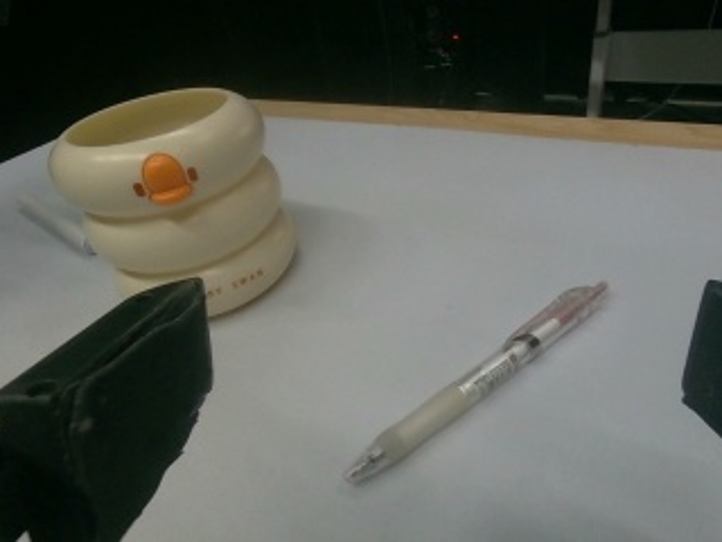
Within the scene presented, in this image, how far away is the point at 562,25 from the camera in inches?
62.68

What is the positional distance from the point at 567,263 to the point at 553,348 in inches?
2.54

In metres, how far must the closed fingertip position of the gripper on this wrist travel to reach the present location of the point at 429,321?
0.13

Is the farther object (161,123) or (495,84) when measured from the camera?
(495,84)

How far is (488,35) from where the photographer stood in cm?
177.4

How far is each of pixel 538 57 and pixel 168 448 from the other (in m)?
1.88

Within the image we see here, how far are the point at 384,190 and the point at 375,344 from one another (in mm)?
154

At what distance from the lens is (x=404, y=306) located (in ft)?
0.83

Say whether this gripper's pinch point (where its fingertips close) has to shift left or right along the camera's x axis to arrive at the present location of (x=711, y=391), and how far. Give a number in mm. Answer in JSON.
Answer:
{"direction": "right", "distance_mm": 38}

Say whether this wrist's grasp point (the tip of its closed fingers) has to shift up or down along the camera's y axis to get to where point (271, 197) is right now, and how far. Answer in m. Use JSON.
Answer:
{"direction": "up", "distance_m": 0.045}

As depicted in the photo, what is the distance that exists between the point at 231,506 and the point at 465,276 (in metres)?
0.16

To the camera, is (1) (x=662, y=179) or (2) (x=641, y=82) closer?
(1) (x=662, y=179)

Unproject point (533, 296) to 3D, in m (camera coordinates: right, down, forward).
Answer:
(0.087, 0.013, 0.241)

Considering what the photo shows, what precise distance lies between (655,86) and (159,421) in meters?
1.98

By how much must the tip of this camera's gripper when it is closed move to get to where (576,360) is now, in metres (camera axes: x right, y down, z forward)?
(0.076, 0.032, 0.094)

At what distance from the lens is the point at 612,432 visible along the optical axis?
0.577 ft

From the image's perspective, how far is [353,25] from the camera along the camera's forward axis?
1520 mm

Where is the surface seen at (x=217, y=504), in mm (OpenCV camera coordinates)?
(-52, 86, 184)

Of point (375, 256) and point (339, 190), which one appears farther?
point (339, 190)

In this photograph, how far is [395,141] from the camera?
1.401 ft

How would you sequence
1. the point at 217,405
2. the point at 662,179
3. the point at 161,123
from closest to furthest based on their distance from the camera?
the point at 217,405
the point at 161,123
the point at 662,179

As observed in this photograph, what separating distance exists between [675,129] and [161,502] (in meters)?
0.46

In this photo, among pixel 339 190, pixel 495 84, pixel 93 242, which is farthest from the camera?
pixel 495 84

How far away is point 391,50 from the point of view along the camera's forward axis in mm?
1612

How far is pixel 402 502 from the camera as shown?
17.1cm

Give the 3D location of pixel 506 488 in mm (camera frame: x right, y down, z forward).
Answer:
(51, 76, 167)

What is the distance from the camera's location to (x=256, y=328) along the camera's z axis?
10.22 inches
